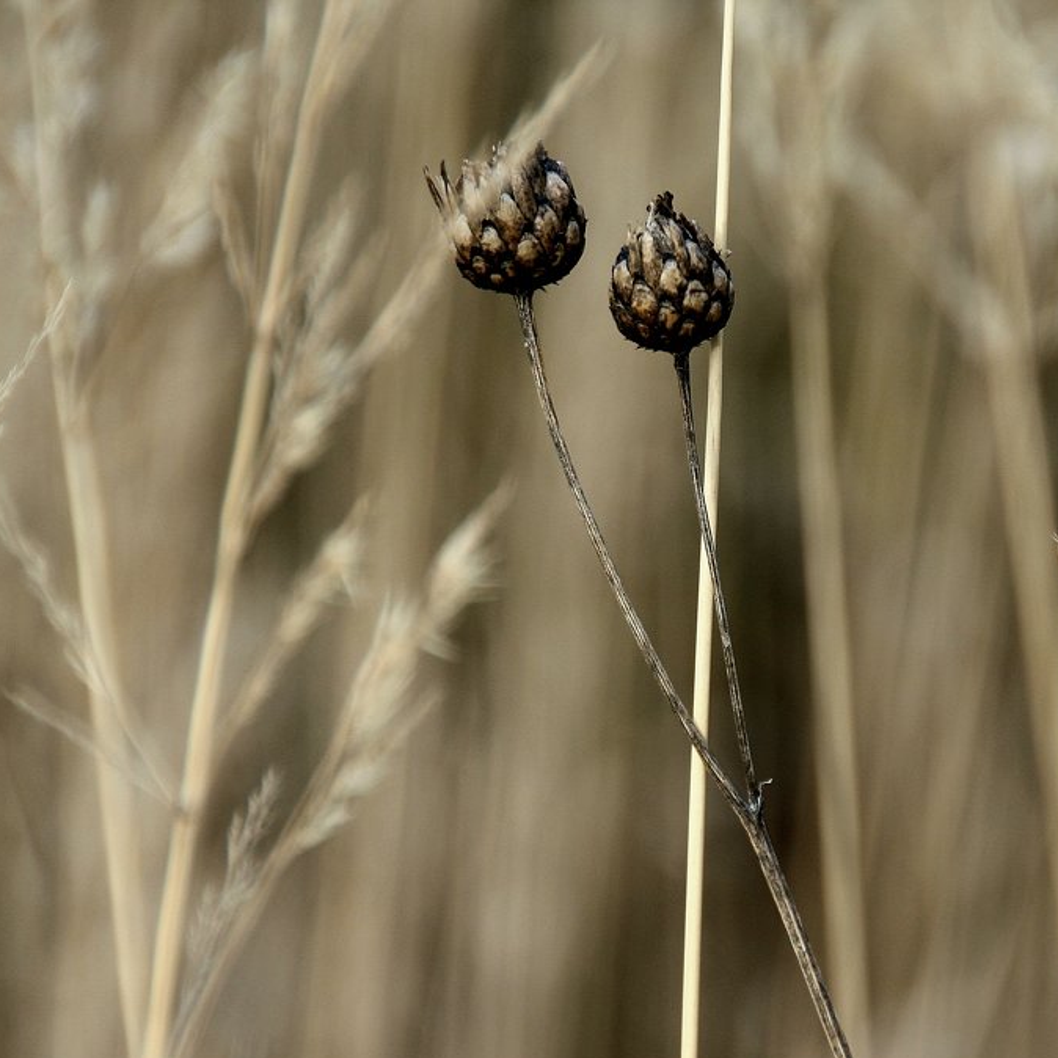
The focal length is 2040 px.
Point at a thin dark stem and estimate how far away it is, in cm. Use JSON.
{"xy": [716, 581], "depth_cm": 26.2}
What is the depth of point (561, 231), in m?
0.263
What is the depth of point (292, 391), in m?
0.349
